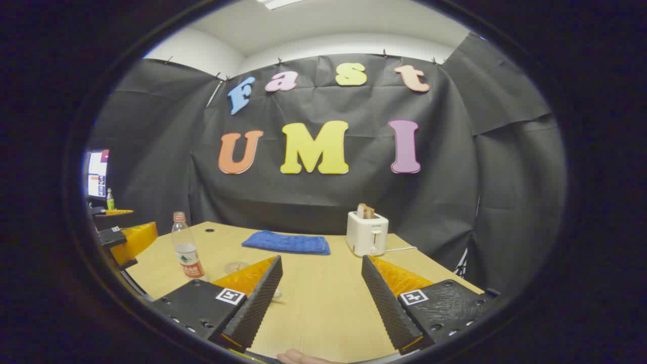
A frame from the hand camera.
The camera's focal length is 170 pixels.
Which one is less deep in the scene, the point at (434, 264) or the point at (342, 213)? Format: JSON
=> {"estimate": "point at (434, 264)"}
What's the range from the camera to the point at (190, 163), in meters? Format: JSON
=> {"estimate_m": 0.807}
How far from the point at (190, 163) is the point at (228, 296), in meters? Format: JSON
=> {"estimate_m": 1.118}
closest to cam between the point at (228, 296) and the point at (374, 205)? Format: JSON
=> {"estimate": "point at (228, 296)"}
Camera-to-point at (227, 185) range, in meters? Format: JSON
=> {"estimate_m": 0.871}
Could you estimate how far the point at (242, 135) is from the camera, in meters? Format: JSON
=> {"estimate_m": 0.861}
